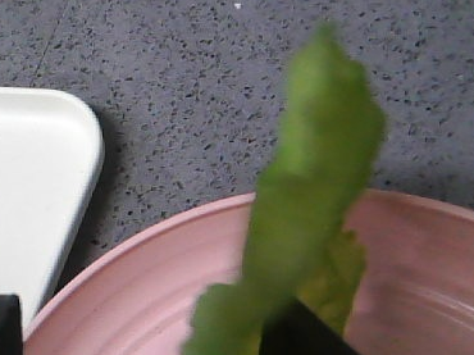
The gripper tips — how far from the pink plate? 98 mm
